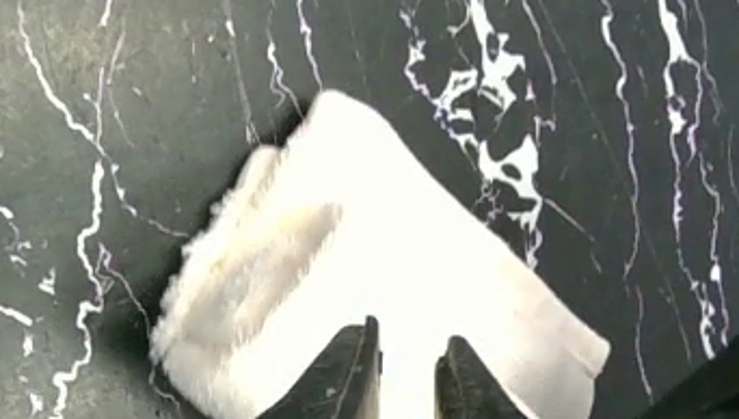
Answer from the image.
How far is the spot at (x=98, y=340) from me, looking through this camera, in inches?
It's about 9.4 in away.
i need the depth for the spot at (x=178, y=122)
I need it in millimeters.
I'd say 251 mm.
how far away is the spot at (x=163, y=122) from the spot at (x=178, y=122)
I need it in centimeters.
Approximately 0.4 cm.
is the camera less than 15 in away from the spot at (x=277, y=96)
Yes
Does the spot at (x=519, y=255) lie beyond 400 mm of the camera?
No
